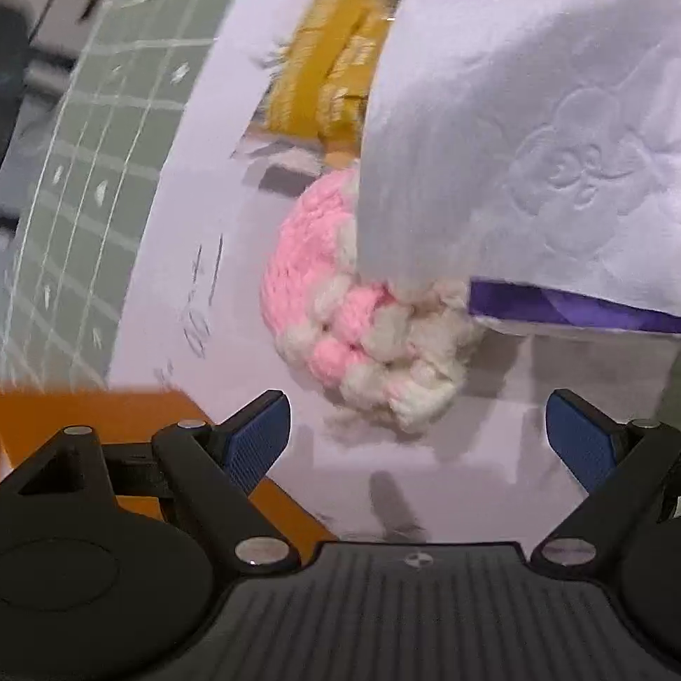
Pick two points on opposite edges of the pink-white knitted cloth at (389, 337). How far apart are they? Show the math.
Physical size ~ 8.5 cm
Opposite edges: (282, 224), (450, 402)
Size in pixels = sqrt((450 - 282)**2 + (402 - 224)**2) = 245 px
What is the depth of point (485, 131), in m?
0.083
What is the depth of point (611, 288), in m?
0.093
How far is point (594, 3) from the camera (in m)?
0.080
